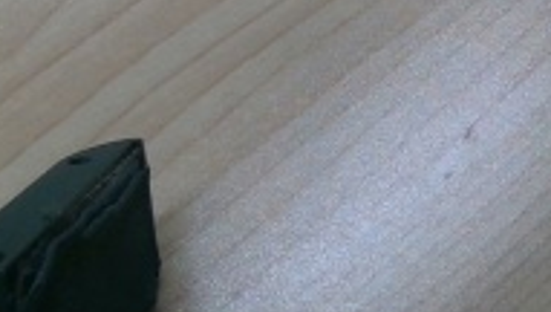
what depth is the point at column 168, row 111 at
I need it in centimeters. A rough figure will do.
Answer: 12cm.
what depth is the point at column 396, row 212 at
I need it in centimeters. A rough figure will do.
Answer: 11cm.
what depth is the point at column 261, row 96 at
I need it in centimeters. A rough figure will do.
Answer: 12cm.
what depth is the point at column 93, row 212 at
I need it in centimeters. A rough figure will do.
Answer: 8cm.
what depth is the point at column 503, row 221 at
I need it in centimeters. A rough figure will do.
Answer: 10cm.
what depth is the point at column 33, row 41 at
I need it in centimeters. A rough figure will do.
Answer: 13cm.
